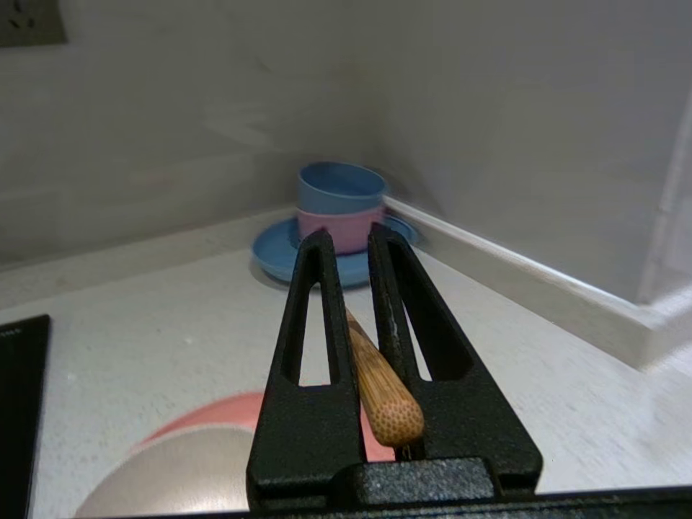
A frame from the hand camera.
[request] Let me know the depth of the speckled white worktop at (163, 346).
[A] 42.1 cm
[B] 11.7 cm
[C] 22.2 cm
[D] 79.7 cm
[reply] [A] 42.1 cm
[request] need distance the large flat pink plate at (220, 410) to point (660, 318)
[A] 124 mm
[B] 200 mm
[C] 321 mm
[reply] [C] 321 mm
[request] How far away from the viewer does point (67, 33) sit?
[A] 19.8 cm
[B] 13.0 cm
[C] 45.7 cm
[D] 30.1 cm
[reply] [C] 45.7 cm
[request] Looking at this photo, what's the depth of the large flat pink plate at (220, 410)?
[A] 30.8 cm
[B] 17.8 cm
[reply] [A] 30.8 cm
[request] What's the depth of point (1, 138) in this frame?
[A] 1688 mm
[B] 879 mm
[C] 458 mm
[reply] [C] 458 mm
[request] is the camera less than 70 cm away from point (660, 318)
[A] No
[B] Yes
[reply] [B] Yes
